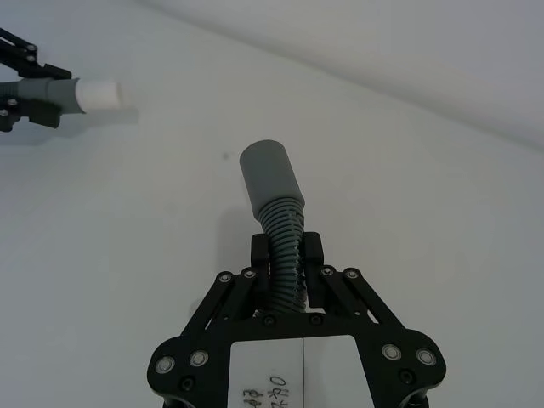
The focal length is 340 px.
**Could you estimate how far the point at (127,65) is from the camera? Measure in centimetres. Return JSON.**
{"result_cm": 31.5}

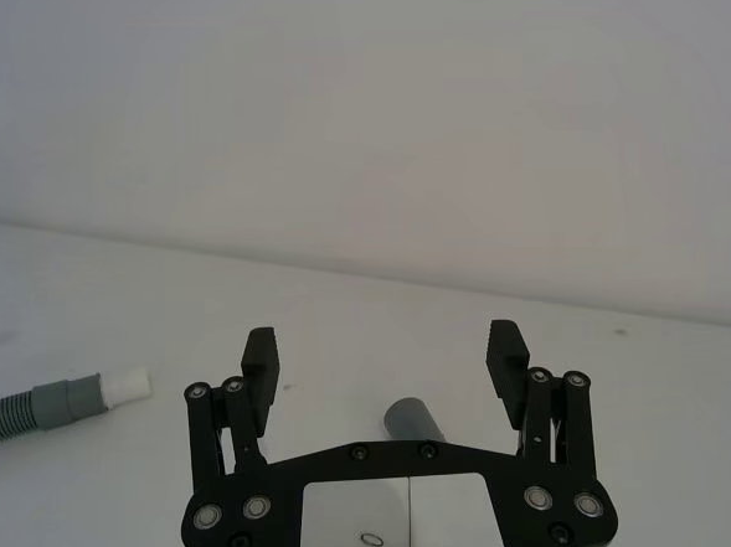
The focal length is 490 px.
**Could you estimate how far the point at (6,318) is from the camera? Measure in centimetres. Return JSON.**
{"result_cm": 37.5}

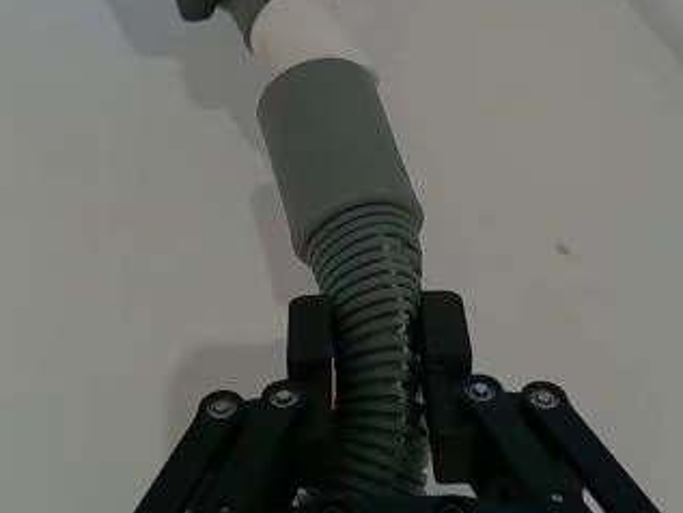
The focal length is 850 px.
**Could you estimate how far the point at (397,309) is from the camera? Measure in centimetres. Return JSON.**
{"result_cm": 16.6}

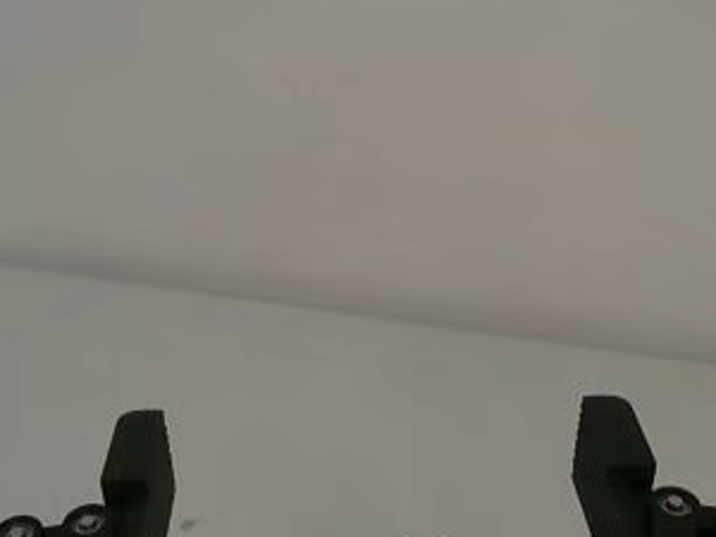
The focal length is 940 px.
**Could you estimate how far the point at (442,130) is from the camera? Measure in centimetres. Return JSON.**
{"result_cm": 41.3}

